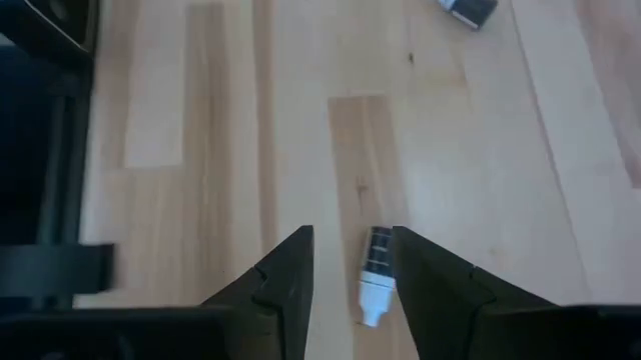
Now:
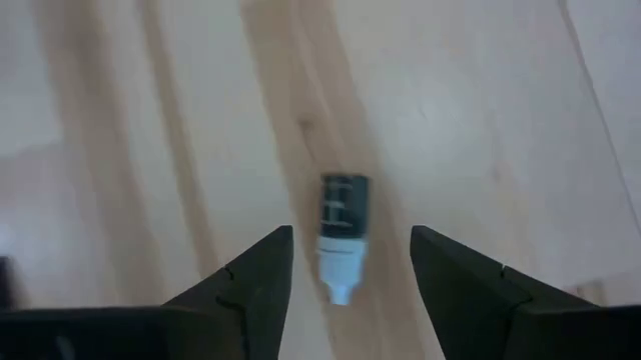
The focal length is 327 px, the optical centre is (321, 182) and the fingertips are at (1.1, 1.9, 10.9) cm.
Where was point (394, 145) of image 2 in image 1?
[422, 214]
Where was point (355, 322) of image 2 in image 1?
[379, 341]
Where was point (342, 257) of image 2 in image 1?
[377, 288]
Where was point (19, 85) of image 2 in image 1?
[160, 118]
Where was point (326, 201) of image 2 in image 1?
[372, 246]
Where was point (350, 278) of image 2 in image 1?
[381, 306]
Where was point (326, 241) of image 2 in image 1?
[367, 274]
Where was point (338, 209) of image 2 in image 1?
[381, 252]
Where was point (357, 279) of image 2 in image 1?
[385, 308]
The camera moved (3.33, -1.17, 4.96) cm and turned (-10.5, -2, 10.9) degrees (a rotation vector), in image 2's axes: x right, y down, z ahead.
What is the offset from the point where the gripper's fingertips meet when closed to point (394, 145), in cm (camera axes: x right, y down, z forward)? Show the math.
In image 1: (422, 214)
Lens distortion: small
Without the rotation = (422, 214) rotated by (10.5, 2, -10.9) degrees = (434, 133)
Parallax in x = 434 - 394 = 40 px
Pixels from centre = 434 - 321 = 113 px
Depth = (focal length * move right - pixels from centre * move ahead) / parallax = (327 * 3.33 - 113 * 4.96) / 40 = (1088.91 - 560.48) / 40 = 528.43 / 40 = 13.2 cm
Right of the camera = (x - centre x) * depth / focal length = (394 - 321) * 13.2 / 327 = 2.9 cm
Down from the camera = (y - centre y) * depth / focal length = (145 - 182) * 13.2 / 327 = -1.5 cm
Offset = (right, down, depth) - fingertips = (2.9, -1.5, 13.2) - (1.1, 1.9, 10.9) = (1.8, -3.4, 2.3) cm
Between the fingers? no
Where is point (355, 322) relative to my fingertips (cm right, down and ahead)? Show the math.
In image 1: (379, 341)
Lens distortion: small
Without the rotation = (379, 341) rotated by (10.5, 2, -10.9) degrees = (409, 260)
Parallax in y = 260 - 322 = -62 px
Pixels from centre = 260 - 182 = 78 px
Depth = (focal length * move down - pixels from centre * move ahead) / parallax = (327 * (-1.17) - 78 * 4.96) / (-62) = (-382.59 - 386.88) / (-62) = -769.47 / (-62) = 12.4 cm
Right of the camera = (x - centre x) * depth / focal length = (355 - 321) * 12.4 / 327 = 1.3 cm
Down from the camera = (y - centre y) * depth / focal length = (322 - 182) * 12.4 / 327 = 5.3 cm
Offset = (right, down, depth) - fingertips = (1.3, 5.3, 12.4) - (1.1, 1.9, 10.9) = (0.2, 3.4, 1.5) cm
Between the fingers? no
